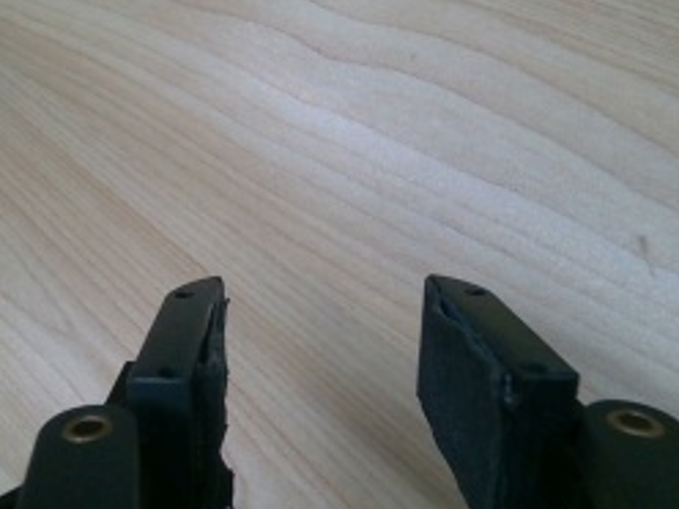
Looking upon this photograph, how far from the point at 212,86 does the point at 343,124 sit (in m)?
0.043

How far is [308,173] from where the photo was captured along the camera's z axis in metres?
0.163

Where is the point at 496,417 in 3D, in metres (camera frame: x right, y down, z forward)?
(0.019, 0.020, 0.075)

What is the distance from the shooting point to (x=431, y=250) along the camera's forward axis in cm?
15.1

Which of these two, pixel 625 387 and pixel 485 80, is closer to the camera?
pixel 625 387

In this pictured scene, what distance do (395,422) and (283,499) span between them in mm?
32

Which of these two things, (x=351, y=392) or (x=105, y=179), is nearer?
(x=351, y=392)

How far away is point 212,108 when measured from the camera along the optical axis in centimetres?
17.5

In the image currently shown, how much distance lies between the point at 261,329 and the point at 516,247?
2.57 inches

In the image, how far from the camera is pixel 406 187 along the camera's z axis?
0.519 feet

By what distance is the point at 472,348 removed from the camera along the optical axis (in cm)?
8.2

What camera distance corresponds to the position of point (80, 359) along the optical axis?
153 millimetres

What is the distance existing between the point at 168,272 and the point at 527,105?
0.104m

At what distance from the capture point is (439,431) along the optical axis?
0.321 feet

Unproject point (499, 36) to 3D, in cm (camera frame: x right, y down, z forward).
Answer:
(4.3, -5.9, 17.0)

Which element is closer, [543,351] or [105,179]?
[543,351]

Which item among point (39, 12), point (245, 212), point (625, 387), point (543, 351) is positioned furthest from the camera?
point (39, 12)

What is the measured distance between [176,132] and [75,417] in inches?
4.81

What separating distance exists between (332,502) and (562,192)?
0.092m

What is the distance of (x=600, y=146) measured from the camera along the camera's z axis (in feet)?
0.508

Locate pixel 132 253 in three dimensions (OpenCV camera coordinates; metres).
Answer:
(-0.058, 0.000, 0.163)

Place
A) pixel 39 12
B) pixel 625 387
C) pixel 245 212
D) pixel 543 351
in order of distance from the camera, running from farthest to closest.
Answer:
1. pixel 39 12
2. pixel 245 212
3. pixel 625 387
4. pixel 543 351

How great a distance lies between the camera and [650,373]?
0.135m
